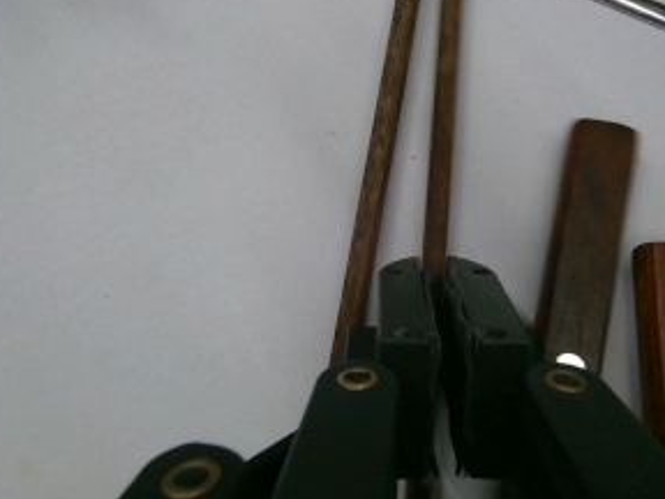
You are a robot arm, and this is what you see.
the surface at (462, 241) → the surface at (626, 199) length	0.037m
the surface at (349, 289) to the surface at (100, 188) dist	0.070m
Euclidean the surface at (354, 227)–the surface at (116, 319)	0.058m
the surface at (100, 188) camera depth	0.132m
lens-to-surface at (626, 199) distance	0.105m
